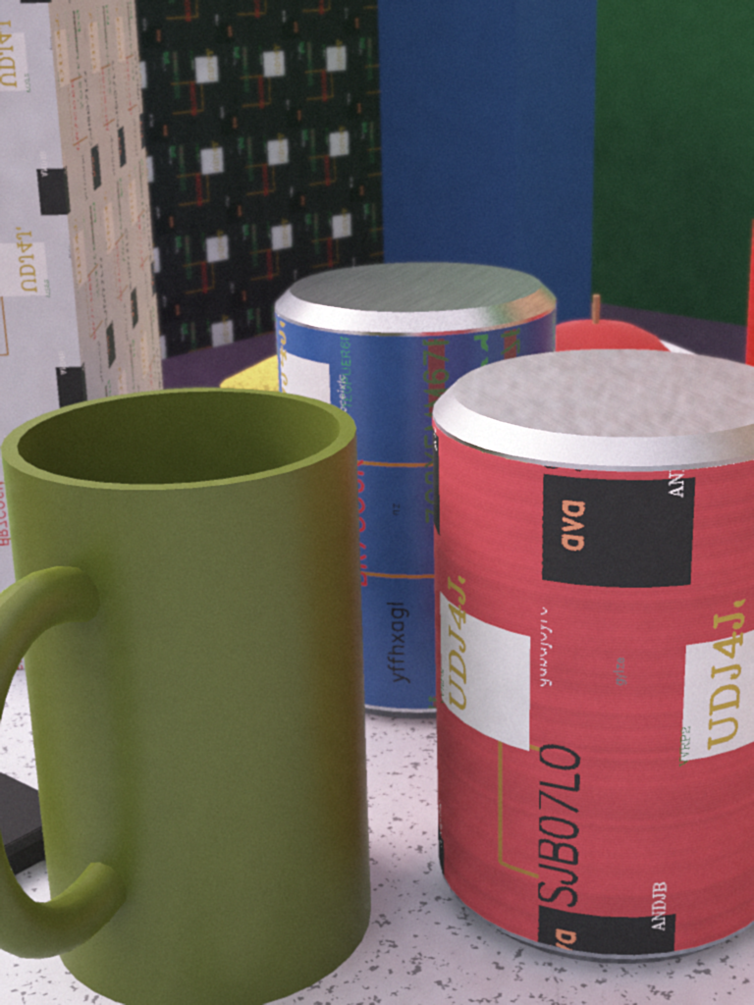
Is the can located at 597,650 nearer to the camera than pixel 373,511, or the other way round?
The can located at 597,650
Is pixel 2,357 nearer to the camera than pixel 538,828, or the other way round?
Pixel 538,828
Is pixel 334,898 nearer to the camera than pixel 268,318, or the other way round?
Pixel 334,898
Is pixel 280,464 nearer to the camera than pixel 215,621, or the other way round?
Pixel 215,621
